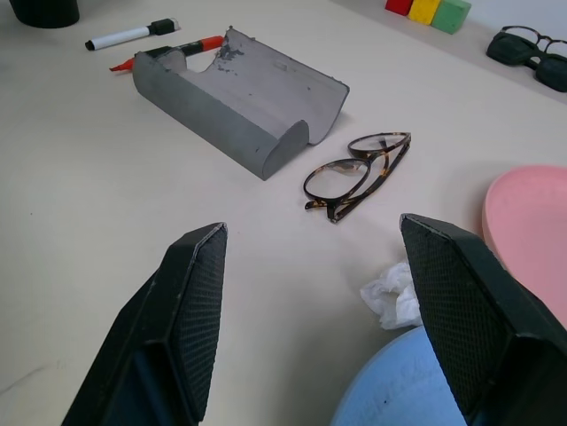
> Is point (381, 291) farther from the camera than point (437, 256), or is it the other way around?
point (381, 291)
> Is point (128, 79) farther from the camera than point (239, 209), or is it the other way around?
point (128, 79)
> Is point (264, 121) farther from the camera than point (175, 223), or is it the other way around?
point (264, 121)
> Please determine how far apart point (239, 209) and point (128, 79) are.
0.19 metres
